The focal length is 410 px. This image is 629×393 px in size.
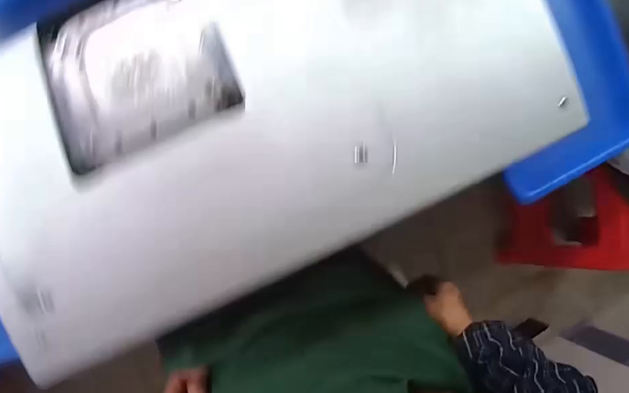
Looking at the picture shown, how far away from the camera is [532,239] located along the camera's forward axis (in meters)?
0.916

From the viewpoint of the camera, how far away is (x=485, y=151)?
22.0 cm

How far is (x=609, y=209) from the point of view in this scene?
715mm

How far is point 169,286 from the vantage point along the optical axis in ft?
0.623

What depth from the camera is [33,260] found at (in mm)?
176

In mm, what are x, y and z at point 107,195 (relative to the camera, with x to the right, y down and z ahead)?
(-103, -2, 187)

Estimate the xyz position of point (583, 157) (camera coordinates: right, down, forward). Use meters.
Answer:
(0.282, -0.044, 0.368)

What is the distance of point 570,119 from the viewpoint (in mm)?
233

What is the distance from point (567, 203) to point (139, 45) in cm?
171.1

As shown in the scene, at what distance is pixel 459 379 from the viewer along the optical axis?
349 mm

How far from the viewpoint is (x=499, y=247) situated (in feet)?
3.762

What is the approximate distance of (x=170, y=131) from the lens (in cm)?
19.6

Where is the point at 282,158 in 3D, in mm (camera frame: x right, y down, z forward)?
(-16, -19, 203)

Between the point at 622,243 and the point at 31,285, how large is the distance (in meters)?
0.994
